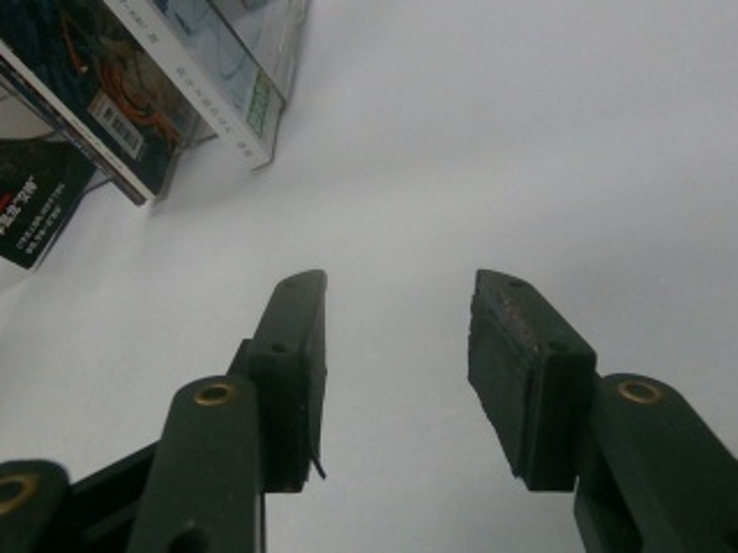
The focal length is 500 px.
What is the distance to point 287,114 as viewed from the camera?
31.1 centimetres

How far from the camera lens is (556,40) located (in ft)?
0.777

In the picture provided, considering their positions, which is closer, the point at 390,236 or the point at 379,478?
the point at 379,478

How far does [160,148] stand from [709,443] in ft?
1.109

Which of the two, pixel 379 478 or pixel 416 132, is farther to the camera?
pixel 416 132

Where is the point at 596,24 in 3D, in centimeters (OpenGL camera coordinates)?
(10.3, 11.5, -23.0)

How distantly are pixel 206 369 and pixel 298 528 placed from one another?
8.9 cm

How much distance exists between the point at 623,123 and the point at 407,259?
3.89 inches

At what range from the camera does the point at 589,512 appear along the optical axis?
70 mm

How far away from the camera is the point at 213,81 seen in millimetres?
250

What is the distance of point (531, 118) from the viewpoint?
0.717 ft

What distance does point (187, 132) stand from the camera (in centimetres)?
34.7

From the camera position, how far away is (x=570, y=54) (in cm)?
22.8

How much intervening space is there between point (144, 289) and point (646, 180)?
0.836 feet

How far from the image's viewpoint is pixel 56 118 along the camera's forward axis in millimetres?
267

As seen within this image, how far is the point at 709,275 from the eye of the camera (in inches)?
6.05

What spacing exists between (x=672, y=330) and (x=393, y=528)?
0.104 metres

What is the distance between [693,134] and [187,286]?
0.237m

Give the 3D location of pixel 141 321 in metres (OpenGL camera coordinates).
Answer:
(-0.124, -0.025, -0.270)

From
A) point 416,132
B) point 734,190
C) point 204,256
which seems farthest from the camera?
point 204,256

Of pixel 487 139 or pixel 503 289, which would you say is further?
pixel 487 139

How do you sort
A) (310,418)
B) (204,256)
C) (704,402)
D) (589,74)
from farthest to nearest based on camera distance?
(204,256)
(589,74)
(704,402)
(310,418)

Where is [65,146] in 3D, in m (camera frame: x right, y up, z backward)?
(-0.221, 0.095, -0.358)
